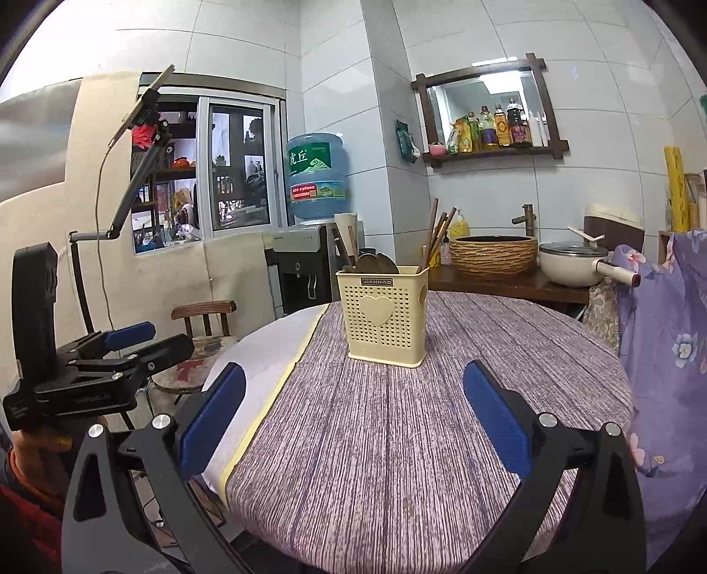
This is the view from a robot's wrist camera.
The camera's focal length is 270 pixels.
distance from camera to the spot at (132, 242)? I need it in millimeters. Estimated at 761 mm.
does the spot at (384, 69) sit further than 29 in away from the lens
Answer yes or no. Yes
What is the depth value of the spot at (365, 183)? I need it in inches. It's about 46.0 in away.
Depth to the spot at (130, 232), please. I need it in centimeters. I'd say 74.7 cm.
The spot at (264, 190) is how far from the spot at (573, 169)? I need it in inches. Roughly 59.7 in.
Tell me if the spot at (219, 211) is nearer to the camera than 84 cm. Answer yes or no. No
